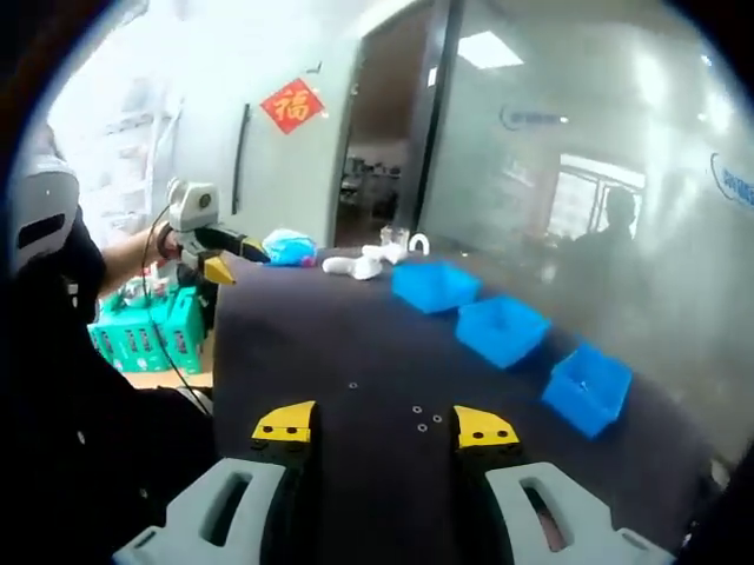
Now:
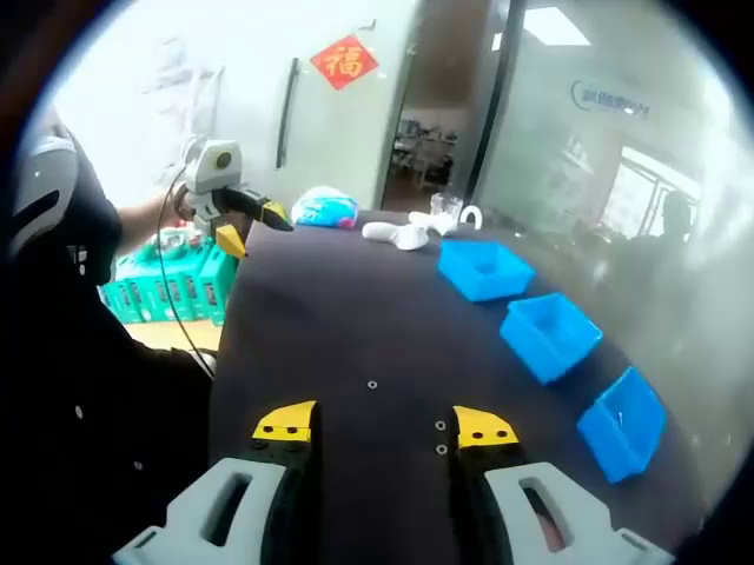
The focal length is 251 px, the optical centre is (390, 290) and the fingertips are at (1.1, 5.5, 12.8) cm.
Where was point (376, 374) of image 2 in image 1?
[356, 378]
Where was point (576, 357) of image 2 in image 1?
[530, 343]
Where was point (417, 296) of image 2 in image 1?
[379, 314]
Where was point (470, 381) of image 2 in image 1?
[439, 377]
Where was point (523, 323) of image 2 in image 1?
[475, 323]
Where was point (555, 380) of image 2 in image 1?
[513, 365]
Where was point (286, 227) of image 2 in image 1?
[265, 259]
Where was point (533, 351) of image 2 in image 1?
[488, 344]
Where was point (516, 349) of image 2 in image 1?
[472, 345]
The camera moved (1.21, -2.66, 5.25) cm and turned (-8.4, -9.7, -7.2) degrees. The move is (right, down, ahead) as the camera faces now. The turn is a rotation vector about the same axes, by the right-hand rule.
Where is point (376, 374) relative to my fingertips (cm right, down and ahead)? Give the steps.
Match in image 1: (356, 378)
Lens distortion: small
Without the rotation = (356, 378) rotated by (8.4, 9.7, 7.2) degrees = (391, 336)
Shift in y = 336 - 374 = -38 px
Pixels from centre = 336 - 290 = 46 px
Depth = (focal length × move down - pixels from centre × move ahead) / shift = (251 × (-2.66) - 46 × 5.25) / (-38) = (-667.66 - 241.5) / (-38) = -909.16 / (-38) = 23.9 cm
Right of the camera ≈ -1.4 cm
Down from the camera ≈ 8.3 cm
Offset = (right, down, depth) - fingertips = (-1.4, 8.3, 23.9) - (1.1, 5.5, 12.8) = (-2.5, 2.8, 11.1) cm
If I closed now, would that point be between the fingertips? no
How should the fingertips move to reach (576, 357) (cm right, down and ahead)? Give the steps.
Match in image 1: (530, 343)
Lens distortion: too large to triangulate
Depth ≈ 24.9 cm
Right of the camera ≈ 24.0 cm
Down from the camera ≈ 8.6 cm
Offset = (right, down, depth) - fingertips = (24.0, 8.6, 24.9) - (1.1, 5.5, 12.8) = (22.9, 3.1, 12.1) cm
If I closed now, would that point be between the fingertips? no
